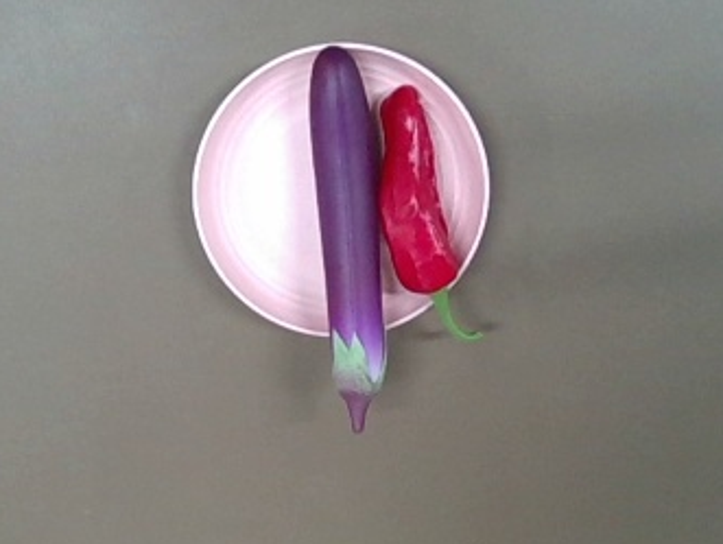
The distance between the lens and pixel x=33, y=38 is 0.556 meters.
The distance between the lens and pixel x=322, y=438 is 0.636 meters.
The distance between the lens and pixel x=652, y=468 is 0.658 meters.
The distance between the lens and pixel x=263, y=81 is 0.558 meters.
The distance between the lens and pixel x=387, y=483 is 0.648 meters.
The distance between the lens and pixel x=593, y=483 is 0.658 meters.
